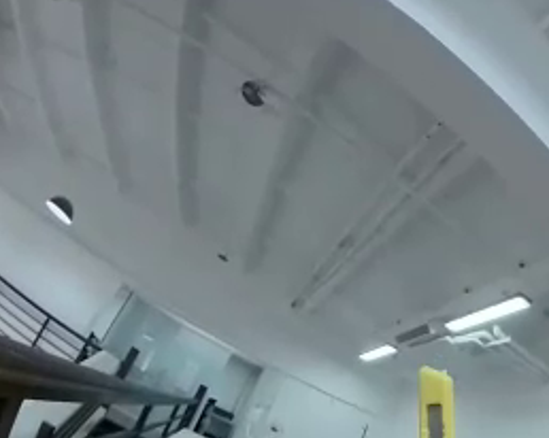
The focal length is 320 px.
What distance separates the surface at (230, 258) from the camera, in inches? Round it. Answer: 235 inches
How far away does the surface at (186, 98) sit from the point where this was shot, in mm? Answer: 3788 millimetres
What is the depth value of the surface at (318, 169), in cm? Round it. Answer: 334 centimetres
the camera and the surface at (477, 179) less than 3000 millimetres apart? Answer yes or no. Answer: yes
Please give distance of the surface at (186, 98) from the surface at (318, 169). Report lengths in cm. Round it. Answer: 163 centimetres
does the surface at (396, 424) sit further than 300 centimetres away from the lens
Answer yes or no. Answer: yes
